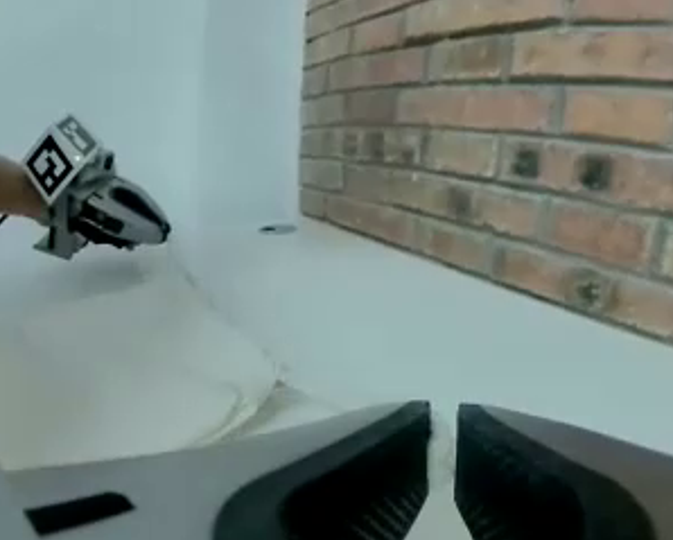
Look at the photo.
> Has the surface at column 414, row 310 got more than 80cm of space between it and the camera?
No
> Roughly how much farther back than the surface at column 479, row 303 is the surface at column 342, row 123?
23.3cm
> So how far away from us is the surface at column 418, row 116 in this picture?
43.5cm
> The surface at column 414, row 310 from the surface at column 529, row 123, distance?
24.1cm
> Find the real distance, not the image one, between the surface at column 479, row 303 and the surface at column 193, row 299.
31.4cm
